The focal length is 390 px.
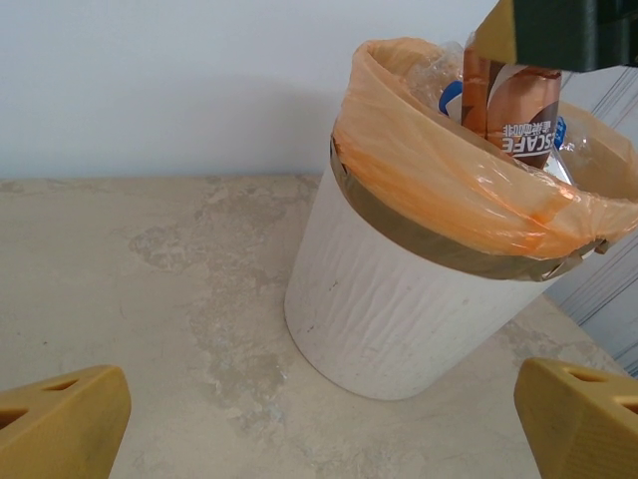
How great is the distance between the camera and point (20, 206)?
1.538ft

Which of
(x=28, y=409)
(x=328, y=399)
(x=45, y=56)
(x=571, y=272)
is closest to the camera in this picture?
(x=28, y=409)

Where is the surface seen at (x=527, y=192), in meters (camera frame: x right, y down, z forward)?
(0.129, -0.027, 0.234)

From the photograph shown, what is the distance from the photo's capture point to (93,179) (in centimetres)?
54.8

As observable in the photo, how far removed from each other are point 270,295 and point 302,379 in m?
0.12

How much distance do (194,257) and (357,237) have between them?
10.12 inches

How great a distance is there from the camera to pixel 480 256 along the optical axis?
0.887 ft

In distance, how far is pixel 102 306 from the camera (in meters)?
0.41

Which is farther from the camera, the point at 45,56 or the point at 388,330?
the point at 45,56

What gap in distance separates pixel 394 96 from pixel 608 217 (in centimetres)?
15.5

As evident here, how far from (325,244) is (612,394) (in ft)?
0.99

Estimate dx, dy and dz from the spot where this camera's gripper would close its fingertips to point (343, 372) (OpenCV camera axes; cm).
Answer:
(2.9, 10.8, 31.5)

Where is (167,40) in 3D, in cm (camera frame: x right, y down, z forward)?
(-19.0, -25.3, 49.7)

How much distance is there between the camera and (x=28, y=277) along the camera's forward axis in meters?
0.40

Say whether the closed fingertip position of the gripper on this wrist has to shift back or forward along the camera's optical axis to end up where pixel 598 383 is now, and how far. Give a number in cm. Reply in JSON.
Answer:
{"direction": "back", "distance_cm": 2.0}

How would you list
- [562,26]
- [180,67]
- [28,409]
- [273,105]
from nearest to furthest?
1. [28,409]
2. [562,26]
3. [180,67]
4. [273,105]

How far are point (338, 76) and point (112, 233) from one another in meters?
0.43

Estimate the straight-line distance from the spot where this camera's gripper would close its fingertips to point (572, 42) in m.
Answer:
0.20

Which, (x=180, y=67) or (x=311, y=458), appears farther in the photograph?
(x=180, y=67)

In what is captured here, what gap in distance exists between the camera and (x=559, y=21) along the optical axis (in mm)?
186

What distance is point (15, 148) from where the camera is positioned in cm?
50.1

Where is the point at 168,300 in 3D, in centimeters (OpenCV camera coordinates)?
(-16.5, 7.2, 43.8)

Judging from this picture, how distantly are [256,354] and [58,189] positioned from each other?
348mm

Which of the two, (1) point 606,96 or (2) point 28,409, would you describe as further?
(1) point 606,96

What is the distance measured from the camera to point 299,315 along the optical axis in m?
0.43

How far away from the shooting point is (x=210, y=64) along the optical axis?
54.4cm

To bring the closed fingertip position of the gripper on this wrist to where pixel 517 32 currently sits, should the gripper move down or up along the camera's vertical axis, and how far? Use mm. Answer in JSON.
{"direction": "up", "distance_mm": 140}
